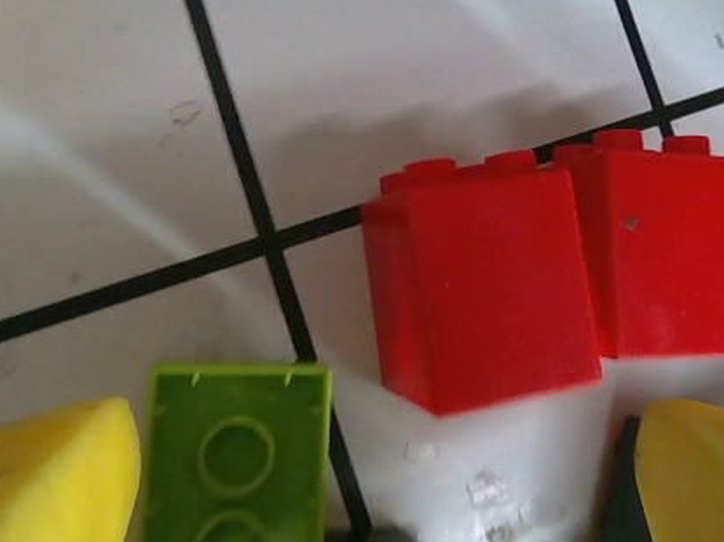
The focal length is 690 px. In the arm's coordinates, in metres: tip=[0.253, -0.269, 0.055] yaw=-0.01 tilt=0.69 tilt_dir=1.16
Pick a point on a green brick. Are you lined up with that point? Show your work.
Green brick: at (241, 431)
Spot straight below the gripper: (329, 398)
Offset right in the picture ≈ -0.015 m
Offset up in the picture ≈ -0.005 m
Picture right, in the arm's axes = (cos(yaw), sin(yaw)) = (cos(-0.01), sin(-0.01)) = (1.000, -0.010)
Picture up, in the arm's axes = (-sin(yaw), cos(yaw)) = (0.010, 1.000)
Move = offset right × picture right + offset up × picture up = -0.015 × (1.000, -0.010) + (-0.005) × (0.010, 1.000) = (-0.015, -0.005) m
New position = tip + move = (0.253, -0.269) + (-0.015, -0.005) = (0.238, -0.274) m
Length of the move = √((-0.015)² + (-0.005)²) = 0.016 m
Lined up (within 0.02 m)? 0.016 < 0.02, so yes
